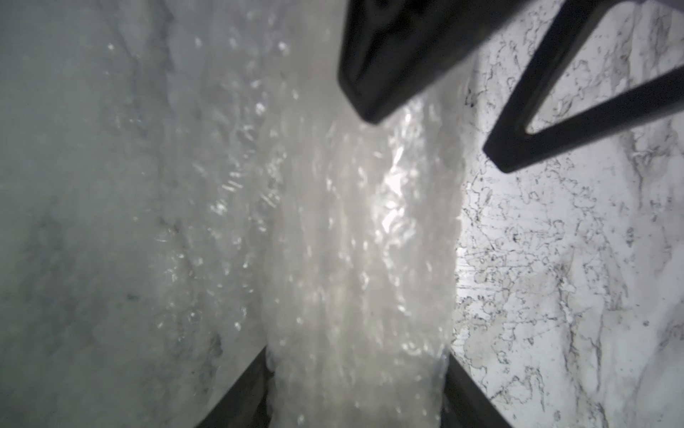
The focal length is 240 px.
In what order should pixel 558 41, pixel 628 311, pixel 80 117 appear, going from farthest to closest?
pixel 628 311, pixel 80 117, pixel 558 41

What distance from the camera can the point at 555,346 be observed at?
0.476ft

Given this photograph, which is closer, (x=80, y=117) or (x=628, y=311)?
(x=80, y=117)

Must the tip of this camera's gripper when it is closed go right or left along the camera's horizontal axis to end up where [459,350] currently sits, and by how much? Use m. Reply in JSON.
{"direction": "right", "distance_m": 0.062}

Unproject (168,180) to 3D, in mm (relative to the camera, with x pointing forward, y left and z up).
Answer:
(106, 80, 15)

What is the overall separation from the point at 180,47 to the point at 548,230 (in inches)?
8.17

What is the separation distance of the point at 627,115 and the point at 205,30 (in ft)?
0.49

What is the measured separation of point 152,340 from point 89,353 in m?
0.03

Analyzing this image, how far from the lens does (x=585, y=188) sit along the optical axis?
143mm

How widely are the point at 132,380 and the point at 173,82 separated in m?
0.13

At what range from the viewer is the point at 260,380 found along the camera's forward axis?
76 millimetres

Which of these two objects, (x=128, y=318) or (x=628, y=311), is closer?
(x=128, y=318)

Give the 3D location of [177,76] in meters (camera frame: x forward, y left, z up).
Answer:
(0.103, 0.074, 0.057)

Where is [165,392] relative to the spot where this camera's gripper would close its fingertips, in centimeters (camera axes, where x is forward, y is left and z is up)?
(1.6, 8.5, -2.6)

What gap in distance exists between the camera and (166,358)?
11.0 cm

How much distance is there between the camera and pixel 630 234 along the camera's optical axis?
15.0cm

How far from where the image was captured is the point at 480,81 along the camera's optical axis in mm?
129

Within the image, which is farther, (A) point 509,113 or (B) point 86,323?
(B) point 86,323

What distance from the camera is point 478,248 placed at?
134 mm

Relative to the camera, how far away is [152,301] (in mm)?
108

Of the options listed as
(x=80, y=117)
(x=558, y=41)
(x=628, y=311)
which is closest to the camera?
(x=558, y=41)

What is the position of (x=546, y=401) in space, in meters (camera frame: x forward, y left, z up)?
(0.146, -0.122, -0.105)

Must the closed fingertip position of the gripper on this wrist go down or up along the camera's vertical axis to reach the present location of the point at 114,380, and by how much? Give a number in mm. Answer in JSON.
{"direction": "down", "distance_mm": 18}

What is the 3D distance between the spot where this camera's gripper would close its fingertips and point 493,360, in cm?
9.9

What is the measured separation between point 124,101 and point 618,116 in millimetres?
171

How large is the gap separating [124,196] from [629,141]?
0.27 meters

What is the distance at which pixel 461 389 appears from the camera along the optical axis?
0.230 ft
